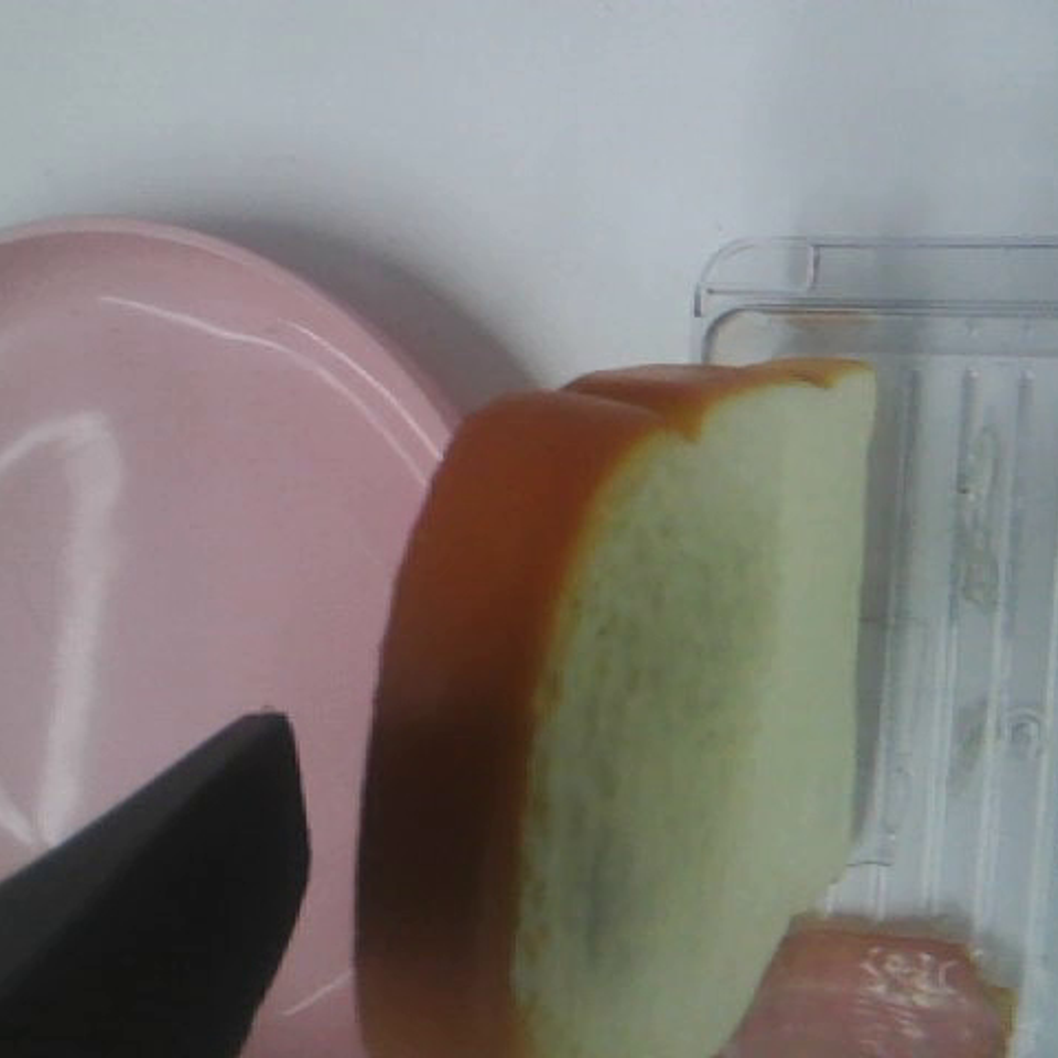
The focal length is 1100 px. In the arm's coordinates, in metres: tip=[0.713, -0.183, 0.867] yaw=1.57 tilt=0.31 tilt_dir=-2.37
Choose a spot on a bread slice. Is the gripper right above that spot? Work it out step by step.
Bread slice: at (613, 754)
Going straight down, the gripper lands at: (697, 716)
Error right in the picture ≈ -0.007 m
Error up in the picture ≈ 0.000 m
Picture right, in the arm's axes = (cos(yaw), sin(yaw)) = (cos(1.57), sin(1.57)) = (0.001, 1.000)
Picture up, in the arm's axes = (-sin(yaw), cos(yaw)) = (-1.000, 0.001)
Move = error right · picture right + error up · picture up = -0.007 · (0.001, 1.000) + 0.000 · (-1.000, 0.001) = (0.000, -0.007) m
Goal = tip + move = (0.713, -0.183) + (0.000, -0.007) = (0.713, -0.190) m
Distance to move = √(0.000² + (-0.007)²) = 0.007 m
Lined up (within 0.02 m)? 0.007 < 0.02, so yes
